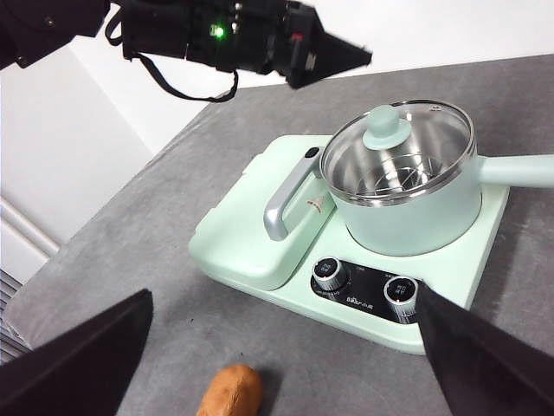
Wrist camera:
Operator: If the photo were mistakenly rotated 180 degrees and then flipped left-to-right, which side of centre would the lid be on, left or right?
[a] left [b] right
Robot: [b]
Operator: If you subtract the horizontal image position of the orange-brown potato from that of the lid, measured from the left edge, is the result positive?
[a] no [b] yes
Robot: [b]
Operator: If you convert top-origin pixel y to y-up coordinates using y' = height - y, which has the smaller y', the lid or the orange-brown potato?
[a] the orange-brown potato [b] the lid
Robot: [a]
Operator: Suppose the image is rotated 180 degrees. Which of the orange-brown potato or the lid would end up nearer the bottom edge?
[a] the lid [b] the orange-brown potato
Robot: [a]
